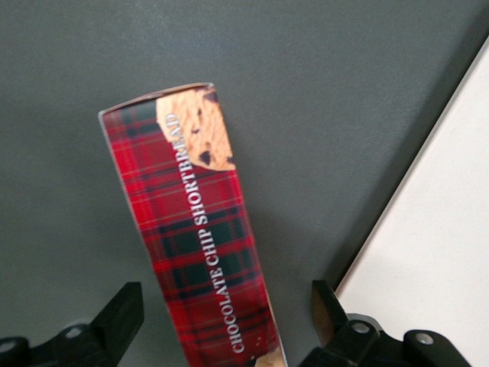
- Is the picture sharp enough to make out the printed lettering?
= Mostly yes, the image is a little soft but most of the white lettering can be read.
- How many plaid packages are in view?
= There is one plaid package in view.
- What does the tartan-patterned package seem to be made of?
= It seems to be made of thin printed cardboard.
- To center the gripper's aim on the plaid box at pixel 200,229, which vertical direction in the camera picture?
= up
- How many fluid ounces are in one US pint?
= 16 fluid ounces
- Which way, and how far, should the hand shift sideways to be centered on the spot at pixel 428,252? (Unit: cm) Leave out the unit. Count left as positive.
= -14.0
